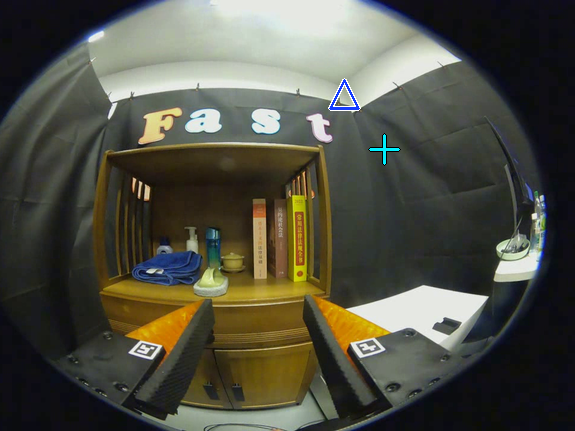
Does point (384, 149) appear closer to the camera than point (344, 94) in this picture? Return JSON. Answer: {"result": true}
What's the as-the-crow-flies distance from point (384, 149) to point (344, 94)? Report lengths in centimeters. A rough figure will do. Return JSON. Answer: {"result_cm": 111}
